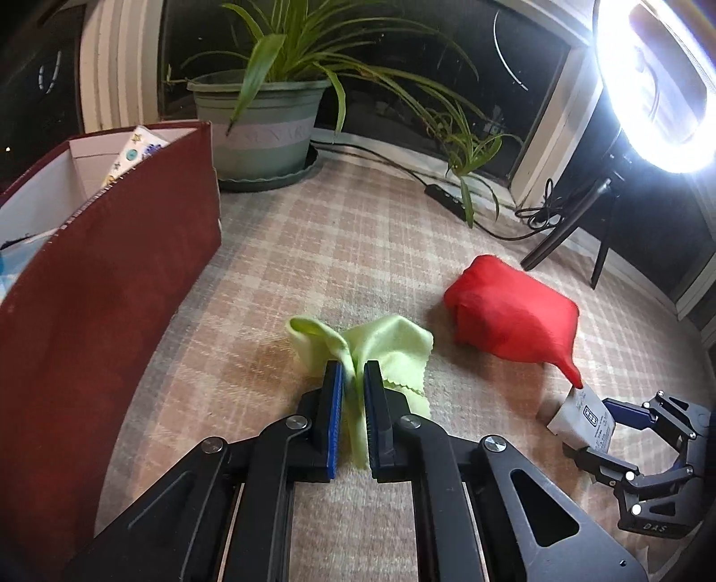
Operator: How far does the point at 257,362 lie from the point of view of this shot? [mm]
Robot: 150 mm
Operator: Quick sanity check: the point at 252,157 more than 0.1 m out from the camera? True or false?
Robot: True
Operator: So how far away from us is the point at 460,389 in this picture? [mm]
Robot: 165 mm
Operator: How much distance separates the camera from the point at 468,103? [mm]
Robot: 249 mm
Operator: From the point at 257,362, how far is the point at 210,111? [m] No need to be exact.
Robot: 0.23 m
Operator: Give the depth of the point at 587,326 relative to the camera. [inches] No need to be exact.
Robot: 9 in
